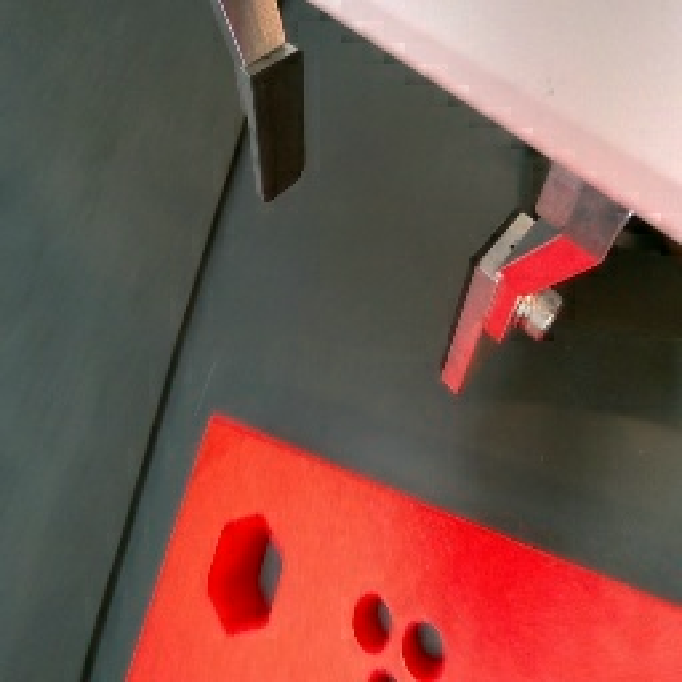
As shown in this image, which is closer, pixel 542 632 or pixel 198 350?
pixel 542 632

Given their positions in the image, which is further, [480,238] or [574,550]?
[480,238]

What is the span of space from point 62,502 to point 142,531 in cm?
4.6

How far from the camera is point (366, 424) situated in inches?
9.19

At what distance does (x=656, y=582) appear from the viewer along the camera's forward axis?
17.6cm

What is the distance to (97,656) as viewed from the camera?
240 mm

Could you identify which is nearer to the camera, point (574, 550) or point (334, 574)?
point (334, 574)

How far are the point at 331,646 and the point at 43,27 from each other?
0.311 m

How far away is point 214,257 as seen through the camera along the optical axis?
30.2 cm

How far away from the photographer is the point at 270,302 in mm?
276

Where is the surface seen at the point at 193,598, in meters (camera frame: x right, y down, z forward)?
(-0.061, 0.084, 0.182)

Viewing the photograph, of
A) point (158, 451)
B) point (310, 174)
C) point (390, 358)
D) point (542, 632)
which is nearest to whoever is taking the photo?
point (542, 632)

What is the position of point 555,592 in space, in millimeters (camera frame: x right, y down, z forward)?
(77, 65, 144)

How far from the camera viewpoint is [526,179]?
24.6 cm

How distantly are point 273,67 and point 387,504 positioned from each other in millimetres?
125

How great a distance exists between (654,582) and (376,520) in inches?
4.79

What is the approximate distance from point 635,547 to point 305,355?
179 mm

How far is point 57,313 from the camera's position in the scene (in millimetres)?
246

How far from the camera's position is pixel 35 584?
228mm

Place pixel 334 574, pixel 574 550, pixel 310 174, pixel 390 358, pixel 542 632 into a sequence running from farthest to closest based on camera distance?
1. pixel 310 174
2. pixel 390 358
3. pixel 574 550
4. pixel 334 574
5. pixel 542 632

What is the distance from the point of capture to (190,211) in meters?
0.294

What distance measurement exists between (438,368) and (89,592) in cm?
22.3

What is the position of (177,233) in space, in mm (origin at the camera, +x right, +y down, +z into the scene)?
(-108, -57, 287)
